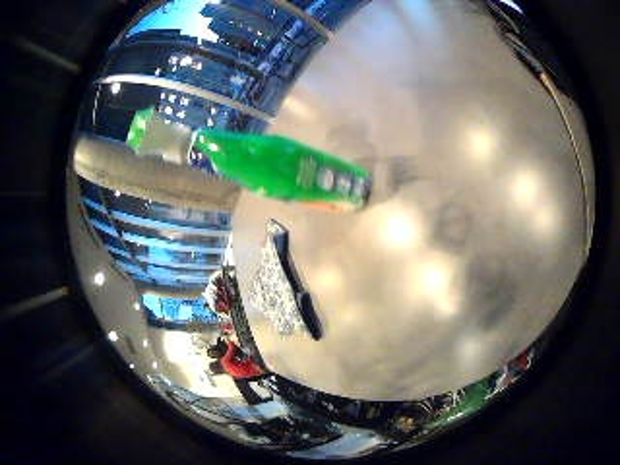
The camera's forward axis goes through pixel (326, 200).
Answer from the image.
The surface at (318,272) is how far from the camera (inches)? I'd estimate 10in.
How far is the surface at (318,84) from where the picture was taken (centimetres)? I'd say 39cm.
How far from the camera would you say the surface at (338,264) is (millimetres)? 224mm or so.
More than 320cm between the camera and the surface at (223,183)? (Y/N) N
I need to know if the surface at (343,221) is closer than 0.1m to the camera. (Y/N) N
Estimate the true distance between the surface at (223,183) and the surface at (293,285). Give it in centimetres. Roughly 158cm in a straight line.
